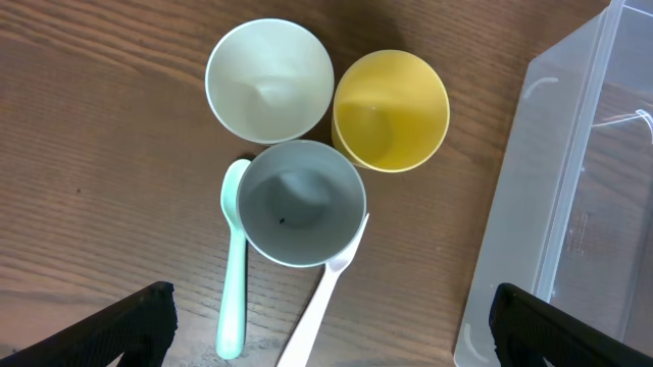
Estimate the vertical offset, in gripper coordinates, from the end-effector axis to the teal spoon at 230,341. Go 16 cm down.
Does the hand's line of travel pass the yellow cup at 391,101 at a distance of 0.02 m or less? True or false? False.
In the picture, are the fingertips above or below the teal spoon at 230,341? The fingertips appear above the teal spoon at 230,341 in the picture.
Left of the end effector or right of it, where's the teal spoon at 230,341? Left.
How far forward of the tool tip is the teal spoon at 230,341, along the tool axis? The teal spoon at 230,341 is 11 cm ahead.
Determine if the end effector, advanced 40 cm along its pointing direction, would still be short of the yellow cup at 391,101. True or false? False.
